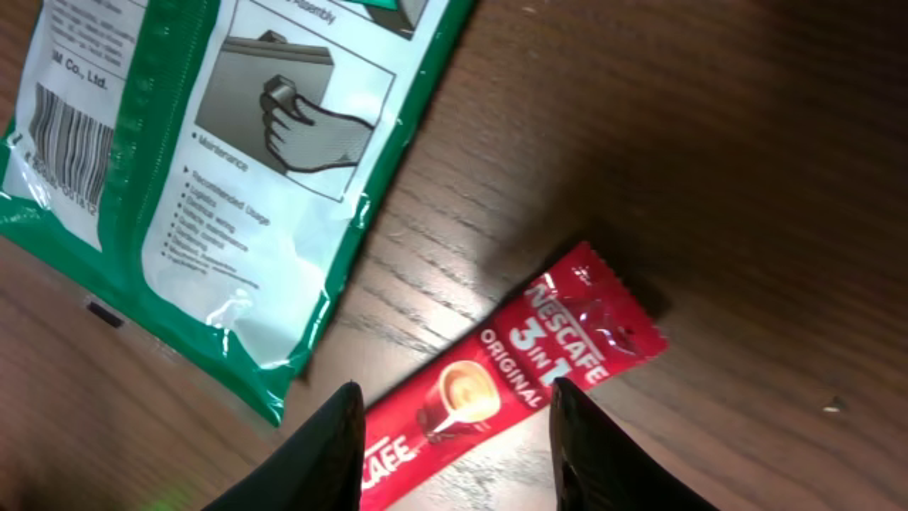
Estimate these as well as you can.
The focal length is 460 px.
- Relative to my fingertips, how far to the side is the barcode? In m, please. A rough figure will do.
- 0.12 m to the left.
- Tell me which way, left or right, the TCP should go for the red coffee stick.
- Right.
- Project the fingertip-to-red coffee stick vector onto the approach axis: how long is it? In m, please. A rough figure will do.
- 0.03 m.
- Suppose you drive the end effector forward by 0.2 m. Would you still come up short of the barcode? Write 1 for yes and 0 for no.
- 0
